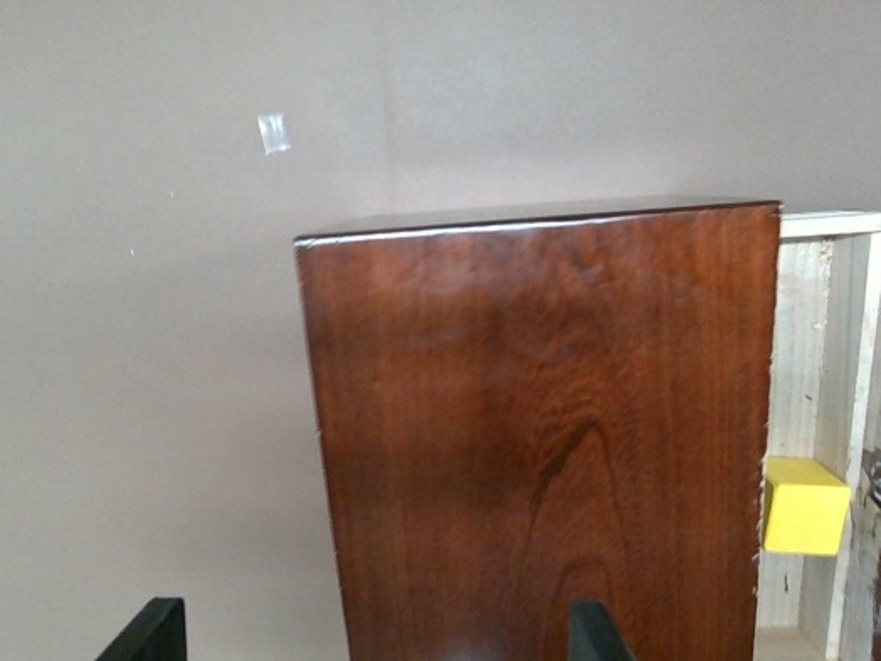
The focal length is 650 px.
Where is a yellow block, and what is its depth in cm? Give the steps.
Position in the image: (809, 497)
Edge pixels: (805, 554), (808, 460)
Size in pixels = sqrt((808 - 805)^2 + (554 - 460)^2) = 94 px
Actual size ≈ 6.3 cm
Distance from the camera = focal length * actual size / size in pixels = 650 * 6.3 / 94 = 43.6 cm
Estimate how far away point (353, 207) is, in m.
0.549
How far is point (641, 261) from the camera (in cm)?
34.3
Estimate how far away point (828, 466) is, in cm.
43.5
